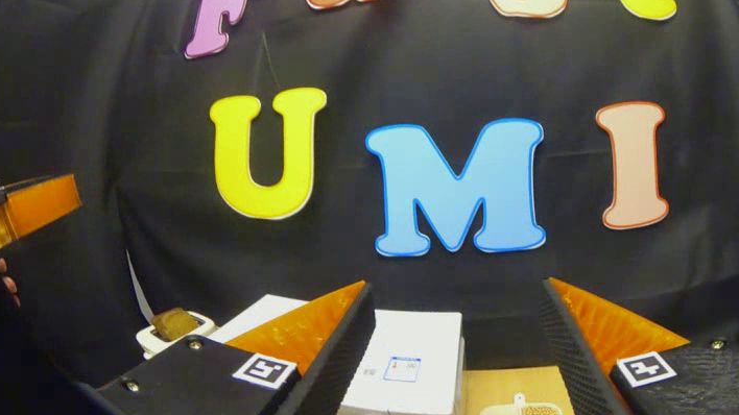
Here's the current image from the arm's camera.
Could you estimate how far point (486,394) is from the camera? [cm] 58.4 cm
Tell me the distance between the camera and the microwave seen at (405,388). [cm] 38.7 cm
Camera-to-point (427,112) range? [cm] 59.9 cm
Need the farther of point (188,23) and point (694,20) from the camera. point (188,23)
